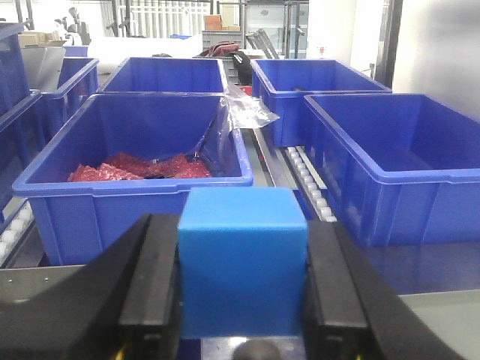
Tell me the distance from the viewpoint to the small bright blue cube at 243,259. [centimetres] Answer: about 9.6cm
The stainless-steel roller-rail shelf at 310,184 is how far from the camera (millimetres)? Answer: about 883mm
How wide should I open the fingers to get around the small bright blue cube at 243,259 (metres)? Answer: about 0.032m
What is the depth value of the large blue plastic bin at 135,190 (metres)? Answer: about 0.543m
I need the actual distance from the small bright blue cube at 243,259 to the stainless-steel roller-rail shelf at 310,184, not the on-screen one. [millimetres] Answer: about 809mm
